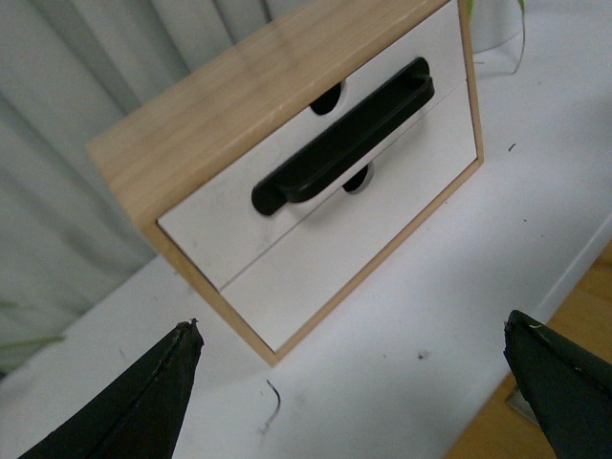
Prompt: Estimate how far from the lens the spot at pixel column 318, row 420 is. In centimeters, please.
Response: Approximately 32.6 centimeters.

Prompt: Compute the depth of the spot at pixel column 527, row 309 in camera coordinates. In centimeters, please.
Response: Roughly 32.2 centimeters.

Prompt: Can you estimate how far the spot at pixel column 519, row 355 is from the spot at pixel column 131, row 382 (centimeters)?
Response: 9.0 centimeters

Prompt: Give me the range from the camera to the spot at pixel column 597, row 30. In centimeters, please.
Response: Depth: 57.4 centimeters.

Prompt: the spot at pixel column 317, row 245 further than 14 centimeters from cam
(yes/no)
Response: yes

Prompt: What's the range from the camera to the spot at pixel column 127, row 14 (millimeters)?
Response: Somewhere near 461 millimeters.

